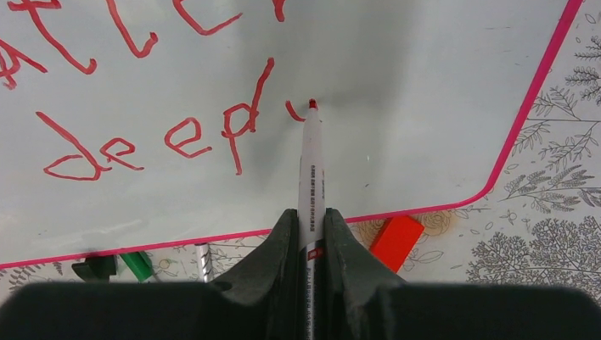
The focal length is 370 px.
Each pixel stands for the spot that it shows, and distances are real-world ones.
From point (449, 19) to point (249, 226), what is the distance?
0.612 feet

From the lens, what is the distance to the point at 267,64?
0.16 metres

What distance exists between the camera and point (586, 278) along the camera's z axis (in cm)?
28.4

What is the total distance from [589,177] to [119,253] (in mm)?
374

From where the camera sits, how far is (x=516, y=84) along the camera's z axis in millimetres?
178

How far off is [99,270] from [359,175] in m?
0.21

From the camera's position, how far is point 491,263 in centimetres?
28.8

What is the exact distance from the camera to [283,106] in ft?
0.59

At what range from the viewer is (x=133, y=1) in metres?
0.14

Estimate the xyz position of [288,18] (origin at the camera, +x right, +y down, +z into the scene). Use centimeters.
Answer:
(-0.5, -6.0, 14.4)

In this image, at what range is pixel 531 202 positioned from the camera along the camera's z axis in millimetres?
282

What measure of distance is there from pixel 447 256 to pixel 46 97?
0.924 feet

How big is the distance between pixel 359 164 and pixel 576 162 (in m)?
0.19

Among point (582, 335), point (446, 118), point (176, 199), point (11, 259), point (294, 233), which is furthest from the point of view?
point (11, 259)

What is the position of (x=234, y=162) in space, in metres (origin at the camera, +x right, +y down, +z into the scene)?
(-0.037, -0.004, 0.210)

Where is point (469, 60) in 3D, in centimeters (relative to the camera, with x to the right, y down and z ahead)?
(7.7, -5.0, 16.5)

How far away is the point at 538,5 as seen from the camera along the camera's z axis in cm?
14.6

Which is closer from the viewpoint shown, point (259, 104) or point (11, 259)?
point (259, 104)

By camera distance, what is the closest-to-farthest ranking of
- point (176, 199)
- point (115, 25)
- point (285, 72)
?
point (115, 25) → point (285, 72) → point (176, 199)

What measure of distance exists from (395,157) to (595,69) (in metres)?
0.19

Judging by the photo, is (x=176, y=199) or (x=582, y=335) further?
(x=176, y=199)

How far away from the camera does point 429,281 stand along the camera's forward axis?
293 mm

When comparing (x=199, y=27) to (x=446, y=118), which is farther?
(x=446, y=118)
